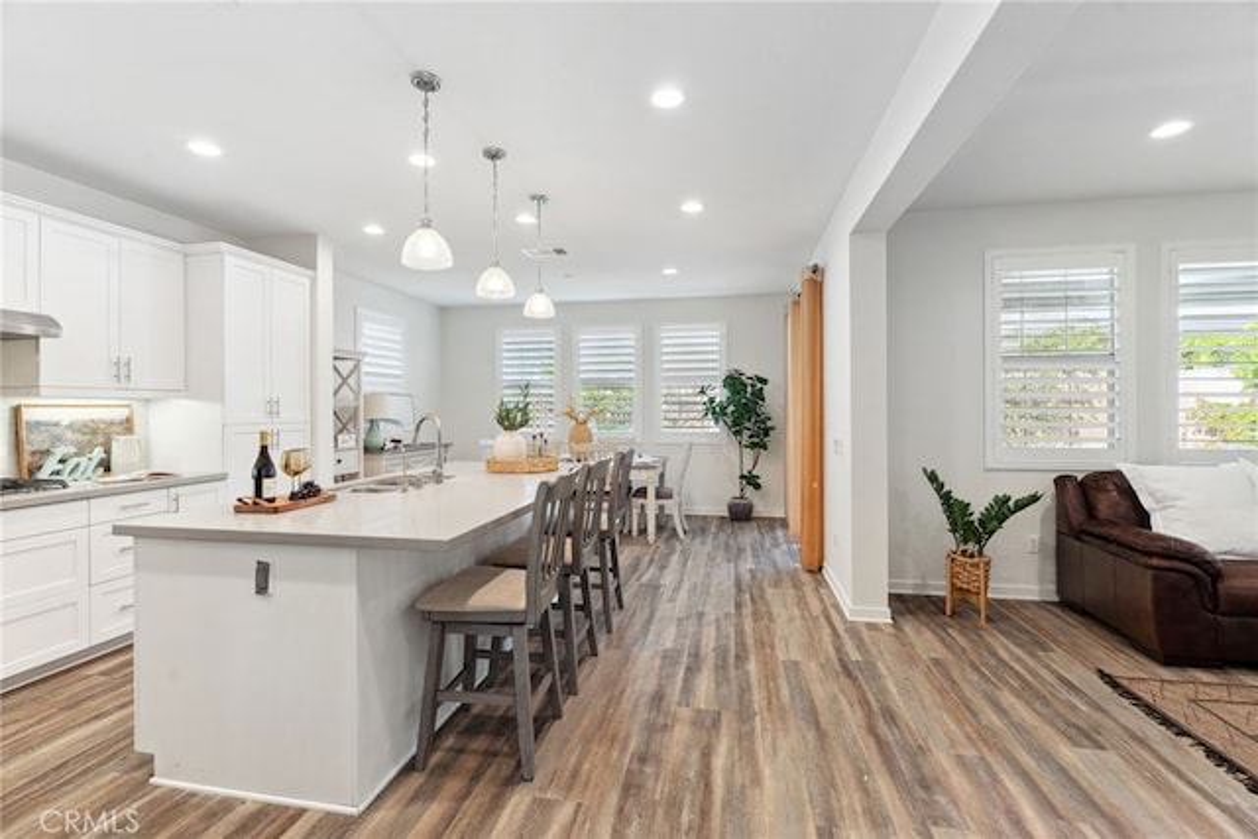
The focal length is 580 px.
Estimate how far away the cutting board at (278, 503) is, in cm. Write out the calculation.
Edge pixels: (233, 507), (335, 499)
True size ≈ 39.0 cm
Size in the image = √((335 − 233)² + (507 − 499)²) = 102 px
Depth = focal length × true size ÷ size in the image = 580 × 39.0 ÷ 102 = 221.8 cm
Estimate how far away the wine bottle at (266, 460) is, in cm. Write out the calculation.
Edge pixels: (264, 429), (264, 499)
True size ≈ 27.5 cm
Size in the image = 499 − 429 = 70 px
Depth = focal length × true size ÷ size in the image = 580 × 27.5 ÷ 70 = 227.9 cm
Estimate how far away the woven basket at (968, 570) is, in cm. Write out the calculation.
Edge pixels: (946, 573), (989, 573)
True size ≈ 26.6 cm
Size in the image = 989 − 946 = 43 px
Depth = focal length × true size ÷ size in the image = 580 × 26.6 ÷ 43 = 358.8 cm
